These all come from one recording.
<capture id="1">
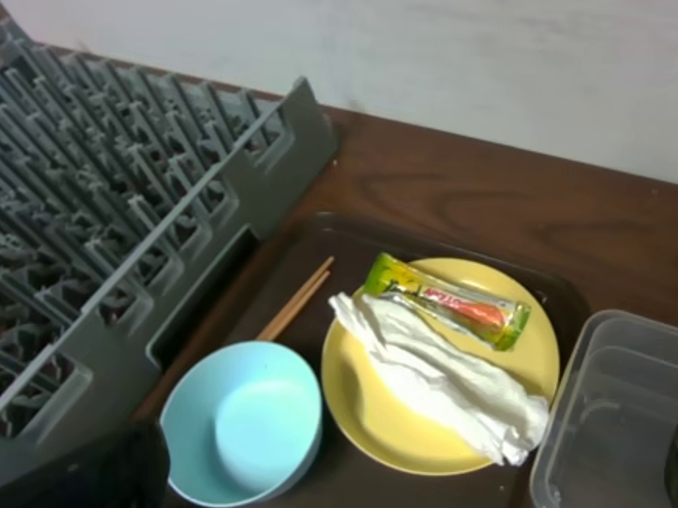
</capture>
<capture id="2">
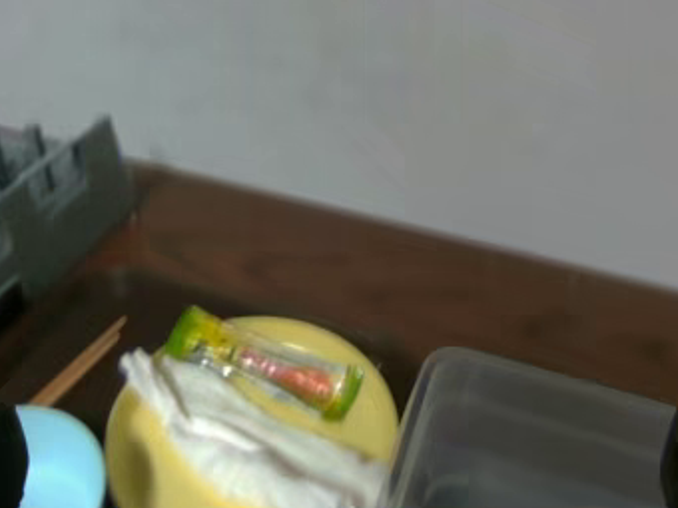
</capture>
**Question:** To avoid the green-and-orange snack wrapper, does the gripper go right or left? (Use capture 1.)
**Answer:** left

